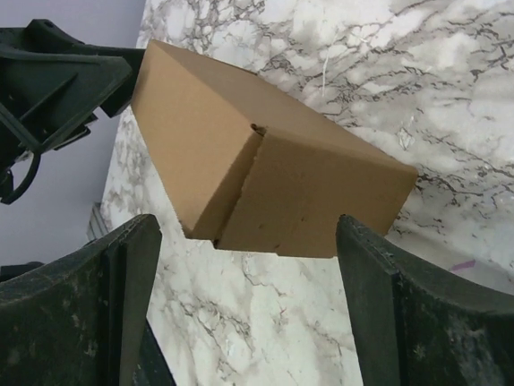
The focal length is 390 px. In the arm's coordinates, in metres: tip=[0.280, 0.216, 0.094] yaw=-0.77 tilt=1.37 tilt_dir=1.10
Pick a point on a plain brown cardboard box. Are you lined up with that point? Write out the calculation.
Plain brown cardboard box: pixel (267, 171)
Going straight down, the gripper lands at: (246, 222)
Error right in the picture ≈ 0.017 m
Error up in the picture ≈ 0.016 m
Picture right, in the arm's axes = (cos(yaw), sin(yaw)) = (cos(-0.77), sin(-0.77)) = (0.718, -0.696)
Picture up, in the arm's axes = (-sin(yaw), cos(yaw)) = (0.696, 0.718)
Move = error right * picture right + error up * picture up = 0.017 * (0.718, -0.696) + 0.016 * (0.696, 0.718) = (0.023, 0.000) m
Goal = tip + move = (0.280, 0.216) + (0.023, 0.000) = (0.303, 0.216) m
Length of the move = sqrt(0.023^2 + 0.000^2) = 0.023 m
Lined up (within 0.02 m)? 0.023 >= 0.02, so no
